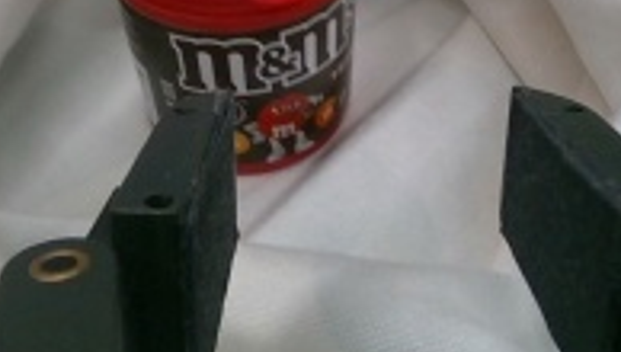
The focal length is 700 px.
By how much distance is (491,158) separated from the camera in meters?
0.20

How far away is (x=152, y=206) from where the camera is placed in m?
0.08

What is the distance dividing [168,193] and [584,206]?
0.154ft

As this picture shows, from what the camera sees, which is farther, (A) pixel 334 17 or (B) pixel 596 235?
(A) pixel 334 17

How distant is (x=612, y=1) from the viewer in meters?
0.19

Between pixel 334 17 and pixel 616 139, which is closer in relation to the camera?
pixel 616 139

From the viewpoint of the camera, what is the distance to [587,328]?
0.08m

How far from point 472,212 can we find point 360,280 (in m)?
0.06

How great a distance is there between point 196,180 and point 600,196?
0.04 meters

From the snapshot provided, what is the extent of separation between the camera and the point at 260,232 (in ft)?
0.60

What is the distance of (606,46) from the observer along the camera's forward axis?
0.636ft

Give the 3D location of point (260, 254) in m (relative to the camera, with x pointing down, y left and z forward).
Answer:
(0.016, 0.011, 0.150)

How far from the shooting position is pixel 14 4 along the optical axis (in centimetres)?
18.7

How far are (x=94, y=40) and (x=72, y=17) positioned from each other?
0.01m

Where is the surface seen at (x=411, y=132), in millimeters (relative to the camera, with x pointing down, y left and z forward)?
(-13, -29, 202)

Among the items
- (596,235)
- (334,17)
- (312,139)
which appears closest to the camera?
(596,235)

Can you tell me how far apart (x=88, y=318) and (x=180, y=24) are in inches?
4.22

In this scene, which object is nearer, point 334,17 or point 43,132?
point 334,17

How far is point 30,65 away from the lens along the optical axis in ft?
0.74

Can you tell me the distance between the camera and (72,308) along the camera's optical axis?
63 mm

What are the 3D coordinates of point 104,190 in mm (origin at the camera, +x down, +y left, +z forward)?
(4, 59, 201)

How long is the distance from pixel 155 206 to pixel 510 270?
0.13 metres

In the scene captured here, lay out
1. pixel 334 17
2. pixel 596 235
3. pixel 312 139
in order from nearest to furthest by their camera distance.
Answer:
pixel 596 235 → pixel 334 17 → pixel 312 139
